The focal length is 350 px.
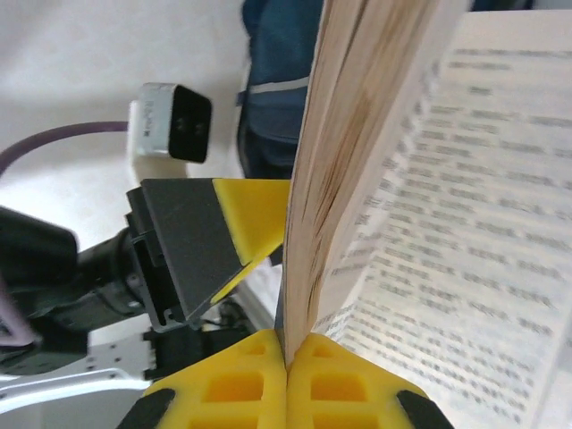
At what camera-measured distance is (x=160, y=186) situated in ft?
0.462

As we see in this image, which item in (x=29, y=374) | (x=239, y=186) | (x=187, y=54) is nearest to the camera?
(x=239, y=186)

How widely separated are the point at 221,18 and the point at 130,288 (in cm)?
60.1

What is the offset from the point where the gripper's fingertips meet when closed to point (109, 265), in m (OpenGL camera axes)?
(-0.107, 0.007, -0.117)

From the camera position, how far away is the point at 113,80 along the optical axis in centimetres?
59.7

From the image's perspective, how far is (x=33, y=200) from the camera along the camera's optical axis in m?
0.596

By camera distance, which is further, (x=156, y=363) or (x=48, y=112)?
(x=48, y=112)

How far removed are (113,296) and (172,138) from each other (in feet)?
0.335

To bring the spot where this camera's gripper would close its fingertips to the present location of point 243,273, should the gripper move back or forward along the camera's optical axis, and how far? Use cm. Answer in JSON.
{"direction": "forward", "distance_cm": 4.8}

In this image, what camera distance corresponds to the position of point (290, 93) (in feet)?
1.243

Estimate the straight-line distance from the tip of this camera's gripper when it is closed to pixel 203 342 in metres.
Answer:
0.421

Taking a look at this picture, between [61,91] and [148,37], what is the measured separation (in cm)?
17.0

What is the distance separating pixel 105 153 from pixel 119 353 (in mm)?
366

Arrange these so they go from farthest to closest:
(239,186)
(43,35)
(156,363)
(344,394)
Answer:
(43,35) > (156,363) > (239,186) > (344,394)

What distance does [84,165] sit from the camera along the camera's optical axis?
0.619 m

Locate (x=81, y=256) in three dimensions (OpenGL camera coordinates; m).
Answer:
(-0.130, -0.025, -0.222)

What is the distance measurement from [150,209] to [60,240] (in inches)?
3.94

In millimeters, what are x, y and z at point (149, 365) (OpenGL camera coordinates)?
(-168, -184, -432)

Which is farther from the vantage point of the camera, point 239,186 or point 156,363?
point 156,363

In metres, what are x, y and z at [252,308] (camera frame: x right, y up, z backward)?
(-0.051, -0.141, -0.543)

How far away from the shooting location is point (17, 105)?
54.3cm

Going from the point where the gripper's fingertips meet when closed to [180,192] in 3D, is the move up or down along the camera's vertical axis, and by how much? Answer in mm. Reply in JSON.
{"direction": "up", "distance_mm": 46}

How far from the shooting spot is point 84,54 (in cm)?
56.4

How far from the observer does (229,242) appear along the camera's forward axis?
0.439 feet

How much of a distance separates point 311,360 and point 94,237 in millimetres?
702

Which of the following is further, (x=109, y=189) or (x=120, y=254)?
(x=109, y=189)

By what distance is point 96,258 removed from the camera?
21.6 centimetres
